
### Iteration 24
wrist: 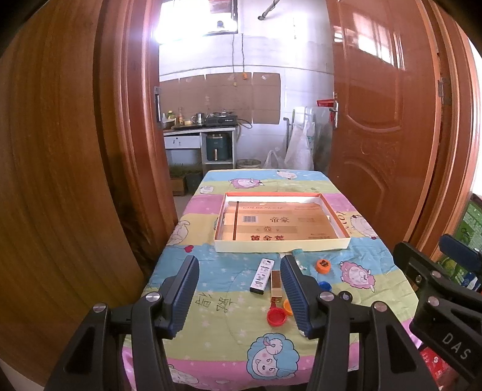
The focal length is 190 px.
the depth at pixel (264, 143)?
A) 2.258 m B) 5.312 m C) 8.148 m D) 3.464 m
A
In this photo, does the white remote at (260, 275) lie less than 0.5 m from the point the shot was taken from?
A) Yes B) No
A
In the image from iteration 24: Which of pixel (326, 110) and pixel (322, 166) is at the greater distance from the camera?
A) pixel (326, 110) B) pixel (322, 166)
A
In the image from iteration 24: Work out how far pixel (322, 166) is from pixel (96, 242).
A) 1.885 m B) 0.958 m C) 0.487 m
A

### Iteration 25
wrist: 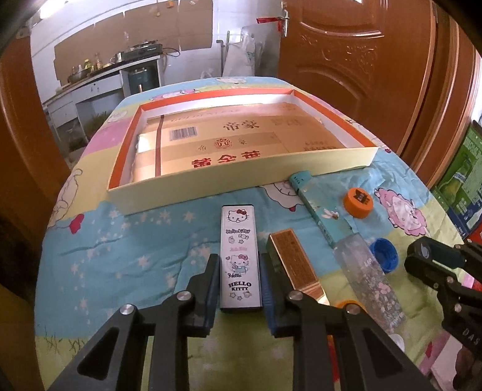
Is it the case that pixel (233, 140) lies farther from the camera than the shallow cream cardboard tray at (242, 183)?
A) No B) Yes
B
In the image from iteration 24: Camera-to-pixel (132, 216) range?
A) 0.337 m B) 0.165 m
A
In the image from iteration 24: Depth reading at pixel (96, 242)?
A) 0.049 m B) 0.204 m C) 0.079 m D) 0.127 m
B

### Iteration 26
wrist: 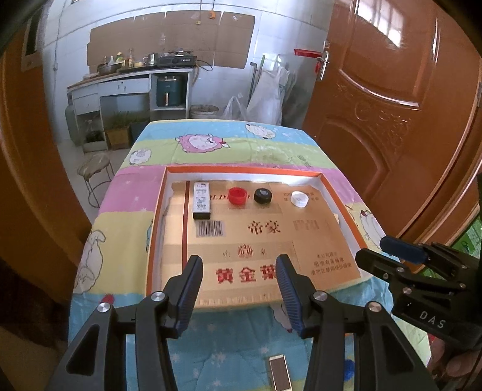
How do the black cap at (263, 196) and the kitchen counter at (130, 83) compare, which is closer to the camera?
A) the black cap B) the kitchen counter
A
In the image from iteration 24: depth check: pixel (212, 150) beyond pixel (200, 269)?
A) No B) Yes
B
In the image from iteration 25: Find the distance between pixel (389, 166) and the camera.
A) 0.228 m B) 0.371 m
A
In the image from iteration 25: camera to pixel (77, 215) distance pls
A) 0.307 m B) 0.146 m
B
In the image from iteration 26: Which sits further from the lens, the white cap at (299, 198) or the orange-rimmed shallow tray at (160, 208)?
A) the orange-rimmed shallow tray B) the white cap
B
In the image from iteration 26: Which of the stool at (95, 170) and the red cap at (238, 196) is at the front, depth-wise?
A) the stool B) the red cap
B
